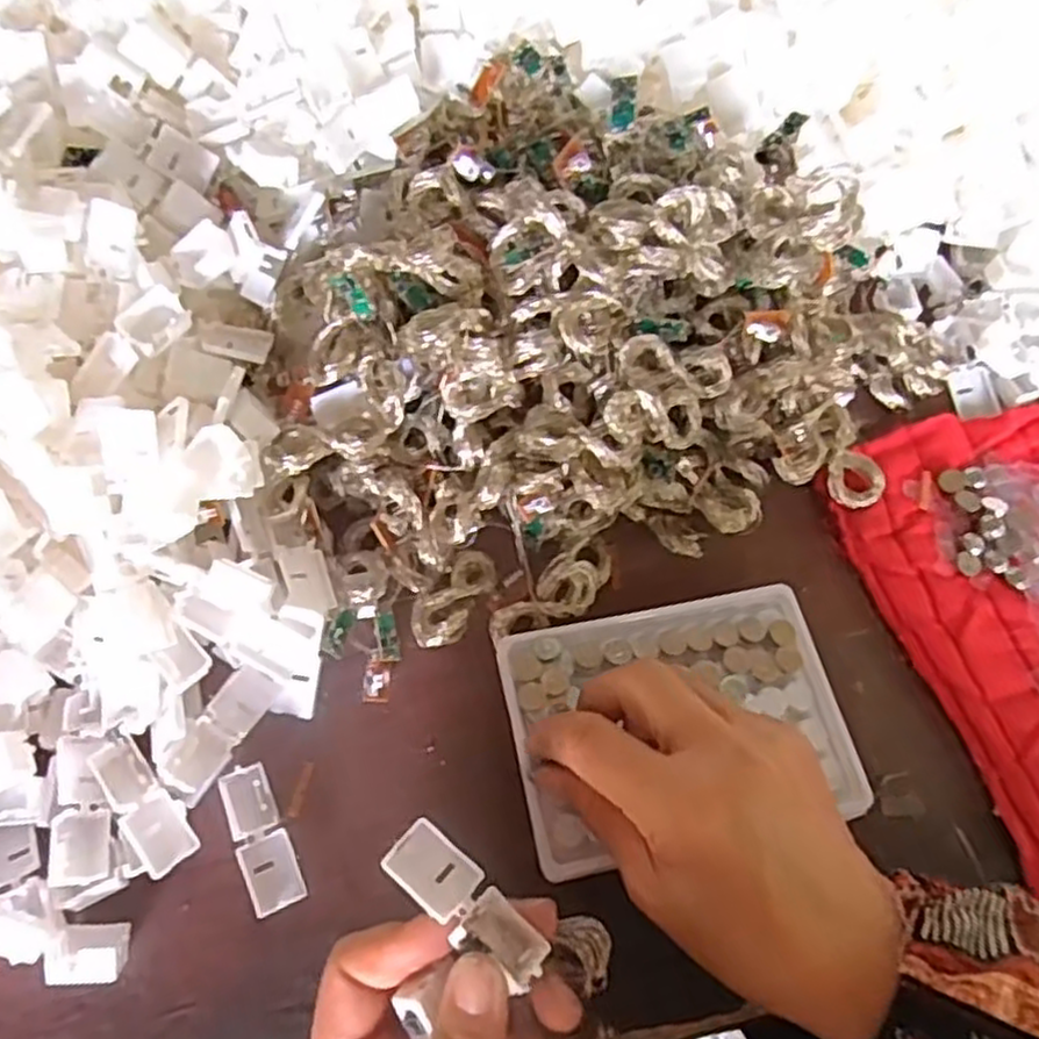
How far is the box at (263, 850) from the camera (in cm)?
32.9
